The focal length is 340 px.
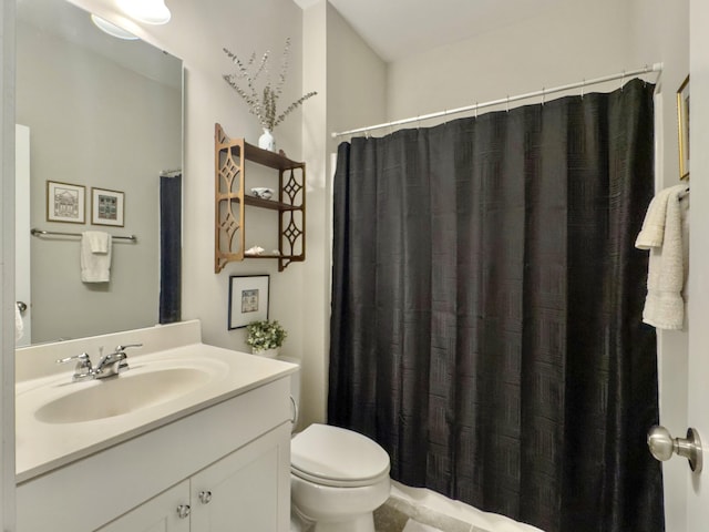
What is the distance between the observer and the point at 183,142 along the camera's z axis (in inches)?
53.5

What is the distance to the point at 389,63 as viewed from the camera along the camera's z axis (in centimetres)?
246

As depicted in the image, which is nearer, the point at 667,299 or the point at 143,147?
the point at 667,299

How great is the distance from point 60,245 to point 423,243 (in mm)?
1378

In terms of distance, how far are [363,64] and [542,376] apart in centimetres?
208

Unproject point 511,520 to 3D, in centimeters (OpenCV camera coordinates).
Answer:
(69, 111, 147)

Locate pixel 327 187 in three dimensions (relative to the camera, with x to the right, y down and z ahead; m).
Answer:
(-0.15, -0.44, 1.89)

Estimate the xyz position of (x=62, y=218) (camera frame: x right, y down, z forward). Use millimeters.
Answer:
(-897, -145, 1031)

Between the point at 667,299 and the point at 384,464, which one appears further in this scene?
the point at 384,464

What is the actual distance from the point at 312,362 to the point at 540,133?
157cm

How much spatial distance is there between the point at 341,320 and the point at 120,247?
3.49ft

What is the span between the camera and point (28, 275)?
972 mm

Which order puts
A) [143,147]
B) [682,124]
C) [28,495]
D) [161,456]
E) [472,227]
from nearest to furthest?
[28,495], [161,456], [682,124], [143,147], [472,227]

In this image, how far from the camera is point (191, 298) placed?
1396 mm

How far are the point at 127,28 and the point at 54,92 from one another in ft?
1.21

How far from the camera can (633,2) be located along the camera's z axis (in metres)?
1.68

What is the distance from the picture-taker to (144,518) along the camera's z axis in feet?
2.46

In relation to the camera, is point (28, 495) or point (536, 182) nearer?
point (28, 495)

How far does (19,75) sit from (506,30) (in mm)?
2380

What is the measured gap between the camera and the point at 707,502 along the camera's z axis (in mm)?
465

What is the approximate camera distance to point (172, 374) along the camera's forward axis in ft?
3.67

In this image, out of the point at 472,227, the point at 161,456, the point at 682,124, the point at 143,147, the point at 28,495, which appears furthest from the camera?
the point at 472,227

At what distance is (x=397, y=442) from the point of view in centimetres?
169
